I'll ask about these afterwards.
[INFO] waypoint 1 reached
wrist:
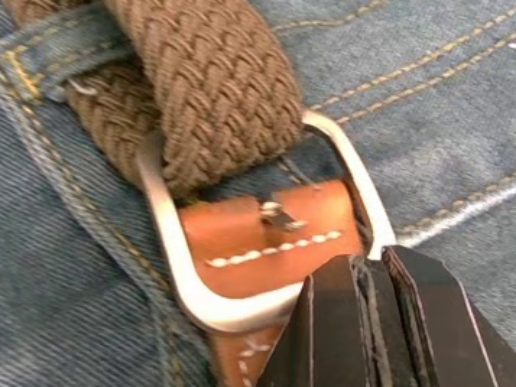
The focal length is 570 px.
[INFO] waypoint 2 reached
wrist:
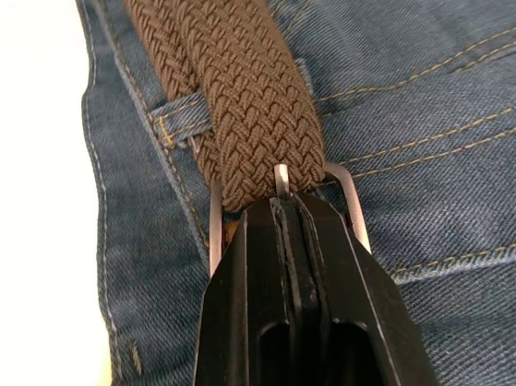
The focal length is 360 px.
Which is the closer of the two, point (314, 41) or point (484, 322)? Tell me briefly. That would be point (484, 322).
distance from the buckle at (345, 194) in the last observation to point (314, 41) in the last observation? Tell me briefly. Best guess: 7.1 cm.
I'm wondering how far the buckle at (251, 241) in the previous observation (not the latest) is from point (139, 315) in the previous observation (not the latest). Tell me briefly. Somewhere around 2.4 cm.
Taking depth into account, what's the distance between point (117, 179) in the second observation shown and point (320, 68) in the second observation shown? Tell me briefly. I get 8.2 cm.
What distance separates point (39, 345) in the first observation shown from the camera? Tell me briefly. Somewhere near 9.8 cm.
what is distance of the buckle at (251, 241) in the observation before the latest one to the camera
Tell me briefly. Approximately 9.9 cm.
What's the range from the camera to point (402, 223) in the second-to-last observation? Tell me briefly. I'd say 10.8 cm.
